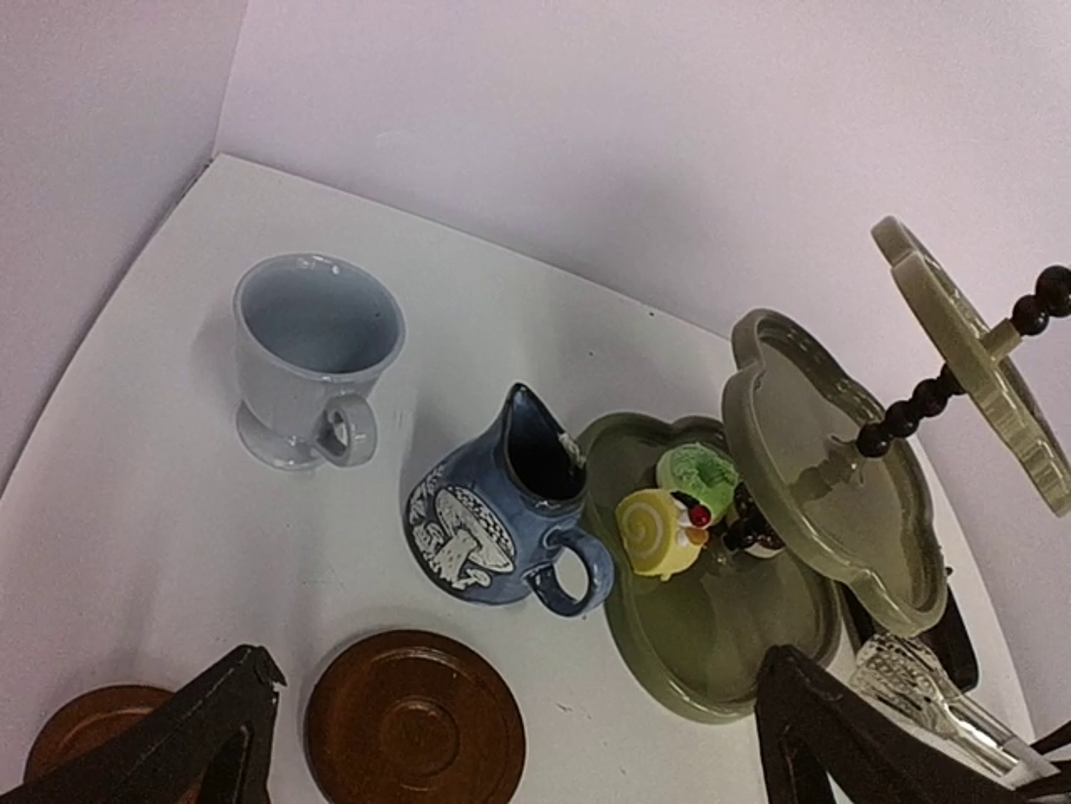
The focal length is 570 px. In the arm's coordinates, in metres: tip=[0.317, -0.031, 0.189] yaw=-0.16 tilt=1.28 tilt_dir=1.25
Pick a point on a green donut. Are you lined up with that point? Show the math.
Green donut: pixel (693, 469)
Going straight down, the gripper lands at: (333, 771)
Offset right in the image ≈ 0.223 m
Offset up in the image ≈ 0.227 m
Image right, in the arm's axes = (cos(yaw), sin(yaw)) = (cos(-0.16), sin(-0.16)) = (0.987, -0.159)
Image up, in the arm's axes = (-sin(yaw), cos(yaw)) = (0.159, 0.987)
Move = offset right · image right + offset up · image up = 0.223 · (0.987, -0.159) + 0.227 · (0.159, 0.987) = (0.256, 0.189) m
Target = tip + move = (0.317, -0.031) + (0.256, 0.189) = (0.573, 0.158) m
Length of the move = √(0.256² + 0.189²) = 0.318 m
Lined up (within 0.02 m)? 0.318 ≥ 0.02, so no
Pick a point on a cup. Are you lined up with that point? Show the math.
Cup: pixel (322, 327)
Going straight down, the gripper lands at: (333, 771)
Offset right in the image ≈ -0.060 m
Offset up in the image ≈ 0.212 m
Image right, in the arm's axes = (cos(yaw), sin(yaw)) = (cos(-0.16), sin(-0.16)) = (0.987, -0.159)
Image up, in the arm's axes = (-sin(yaw), cos(yaw)) = (0.159, 0.987)
Move = offset right · image right + offset up · image up = -0.060 · (0.987, -0.159) + 0.212 · (0.159, 0.987) = (-0.026, 0.219) m
Target = tip + move = (0.317, -0.031) + (-0.026, 0.219) = (0.291, 0.188) m
Length of the move = √((-0.026)² + 0.219²) = 0.221 m
Lined up (within 0.02 m)? 0.221 ≥ 0.02, so no
